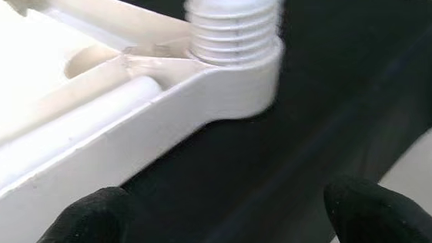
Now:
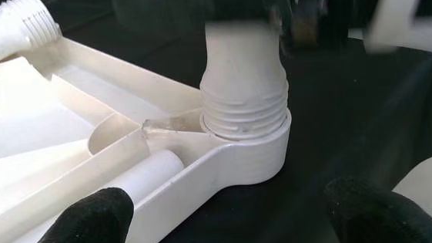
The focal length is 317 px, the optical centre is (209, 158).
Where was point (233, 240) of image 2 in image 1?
[216, 172]
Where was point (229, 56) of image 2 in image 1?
out of view
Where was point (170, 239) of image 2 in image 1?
[148, 171]
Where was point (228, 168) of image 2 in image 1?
[212, 97]
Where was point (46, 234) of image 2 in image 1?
on the gripper
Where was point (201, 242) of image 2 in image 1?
[181, 174]
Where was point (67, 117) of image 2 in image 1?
[44, 56]
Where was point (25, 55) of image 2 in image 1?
out of view
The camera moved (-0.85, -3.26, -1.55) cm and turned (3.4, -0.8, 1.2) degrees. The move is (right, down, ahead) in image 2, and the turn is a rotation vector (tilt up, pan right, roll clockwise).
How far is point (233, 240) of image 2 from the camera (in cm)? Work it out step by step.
In image 1: (216, 172)
Lens distortion: small
Without the rotation = (216, 172) rotated by (-3.4, 0.8, -1.2) degrees = (221, 191)
Parallax in y = 191 − 240 = -49 px
Pixels from centre = 191 − 158 = 33 px
Depth = (focal length × move down − pixels from centre × move ahead) / parallax = (317 × (-3.26) − 33 × (-1.55)) / (-49) = (-1033.42 − (-51.15)) / (-49) = -982.27 / (-49) = 20.0 cm
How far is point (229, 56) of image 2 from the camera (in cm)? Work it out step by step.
In image 1: out of view, so can't triangulate
Depth ≈ 17.0 cm
